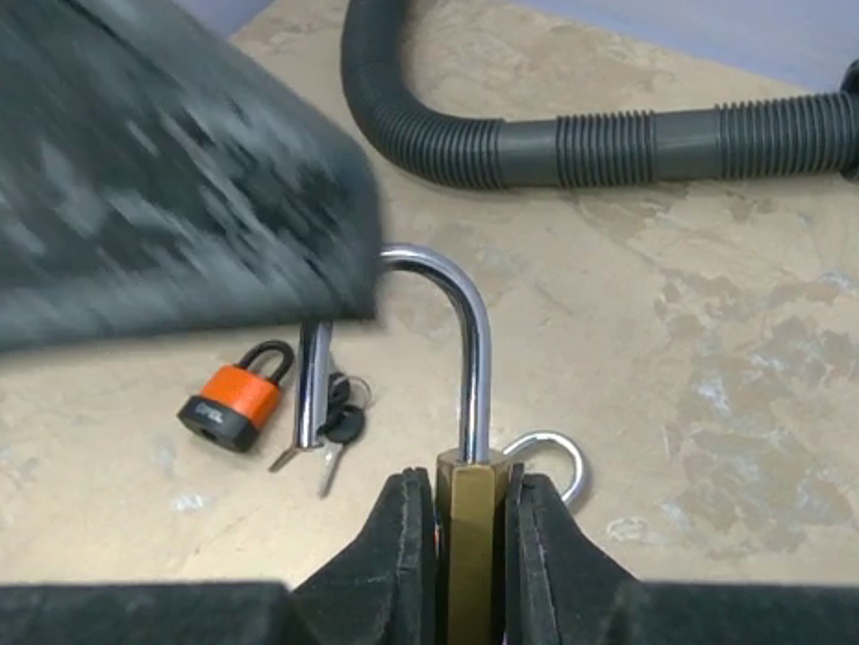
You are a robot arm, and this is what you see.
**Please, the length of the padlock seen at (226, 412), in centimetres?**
I'd guess 7.3 centimetres.

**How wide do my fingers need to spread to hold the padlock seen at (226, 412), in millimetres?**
The padlock seen at (226, 412): about 43 millimetres.

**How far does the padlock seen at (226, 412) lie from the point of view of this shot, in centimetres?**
Looks like 45.6 centimetres.

